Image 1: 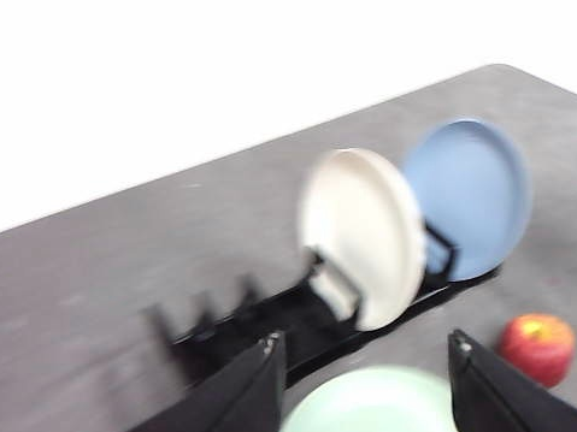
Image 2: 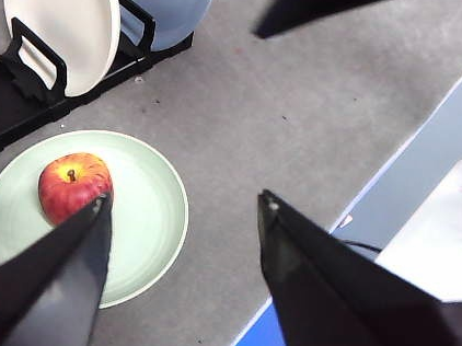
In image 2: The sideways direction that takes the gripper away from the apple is right.
